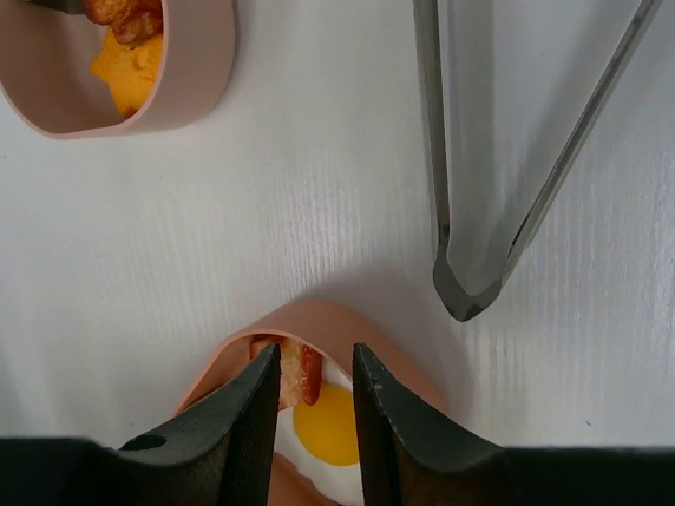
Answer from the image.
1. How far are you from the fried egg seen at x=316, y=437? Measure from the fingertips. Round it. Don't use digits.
Nine centimetres
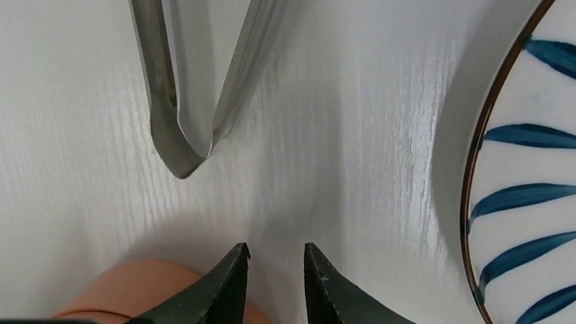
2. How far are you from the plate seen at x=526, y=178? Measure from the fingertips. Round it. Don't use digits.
Nine centimetres
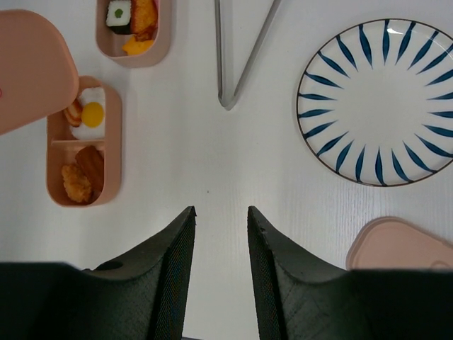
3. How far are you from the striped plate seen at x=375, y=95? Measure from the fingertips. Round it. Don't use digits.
Twenty-nine centimetres
